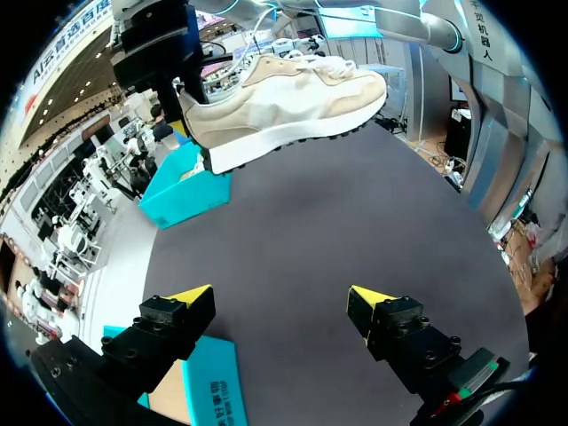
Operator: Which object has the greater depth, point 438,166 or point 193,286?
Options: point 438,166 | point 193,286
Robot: point 438,166
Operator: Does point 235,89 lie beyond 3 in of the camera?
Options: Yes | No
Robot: Yes
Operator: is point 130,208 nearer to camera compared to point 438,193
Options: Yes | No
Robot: No
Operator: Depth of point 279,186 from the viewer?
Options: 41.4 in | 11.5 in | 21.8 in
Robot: 21.8 in
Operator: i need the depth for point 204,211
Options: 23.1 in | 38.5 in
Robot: 23.1 in
